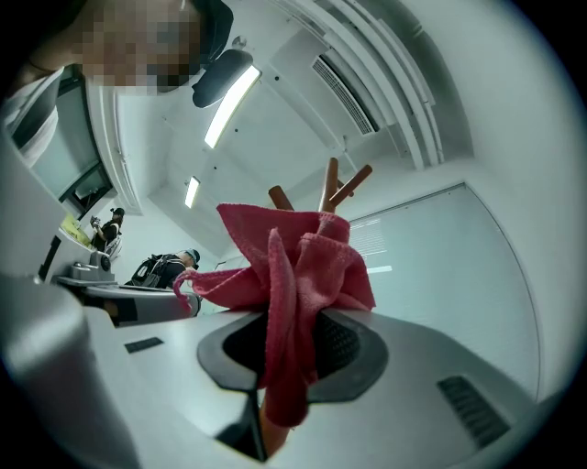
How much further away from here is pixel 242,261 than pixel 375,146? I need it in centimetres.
Pixel 242,261 is 104 centimeters farther back.
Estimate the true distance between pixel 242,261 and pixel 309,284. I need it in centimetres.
Close to 258 centimeters.
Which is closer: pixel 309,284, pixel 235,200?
Pixel 309,284 sits closer.
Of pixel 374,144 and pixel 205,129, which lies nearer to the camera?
Pixel 374,144.
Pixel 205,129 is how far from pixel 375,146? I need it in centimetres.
Around 257 centimeters, point to point.
